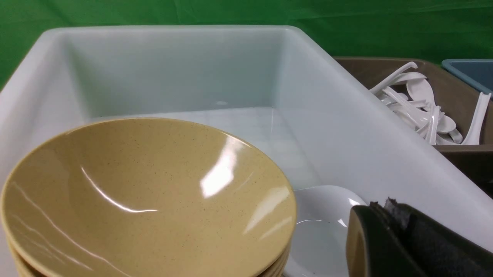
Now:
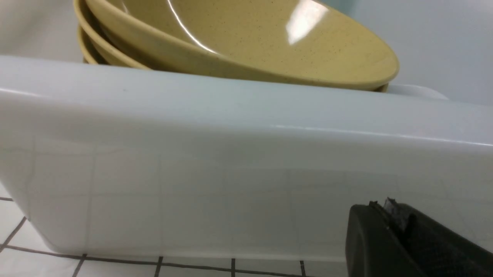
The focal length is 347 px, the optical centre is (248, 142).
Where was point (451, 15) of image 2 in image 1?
[348, 118]
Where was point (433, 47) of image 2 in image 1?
[340, 142]
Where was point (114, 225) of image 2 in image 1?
out of view
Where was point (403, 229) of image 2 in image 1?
on the gripper
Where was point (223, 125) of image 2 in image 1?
out of view
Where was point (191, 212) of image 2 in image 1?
out of view
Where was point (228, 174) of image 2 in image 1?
out of view
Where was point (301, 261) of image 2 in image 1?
out of view
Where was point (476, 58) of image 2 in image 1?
[371, 160]
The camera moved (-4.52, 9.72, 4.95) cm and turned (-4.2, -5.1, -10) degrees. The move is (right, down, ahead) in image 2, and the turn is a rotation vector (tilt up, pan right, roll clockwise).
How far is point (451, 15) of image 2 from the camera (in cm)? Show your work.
In image 1: (348, 118)
Lens distortion: small
Corrected for the turn = (348, 118) rotated by (4.2, 5.1, 10) degrees = (388, 112)
Parallax in y = 112 - 15 = 97 px
Pixels from centre = 112 - 142 = -30 px
Depth = (focal length · move down - pixels from centre · move ahead) / parallax = (347 · 9.72 - (-30) · 4.95) / 97 = (3372.84 - (-148.5)) / 97 = 3521.34 / 97 = 36.3 cm
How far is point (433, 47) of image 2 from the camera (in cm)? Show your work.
In image 1: (340, 142)
Lens distortion: small
Corrected for the turn = (340, 142) rotated by (4.2, 5.1, 10) degrees = (375, 135)
Parallax in y = 135 - 47 = 88 px
Pixels from centre = 135 - 142 = -7 px
Depth = (focal length · move down - pixels from centre · move ahead) / parallax = (347 · 9.72 - (-7) · 4.95) / 88 = (3372.84 - (-34.65)) / 88 = 3407.49 / 88 = 38.7 cm
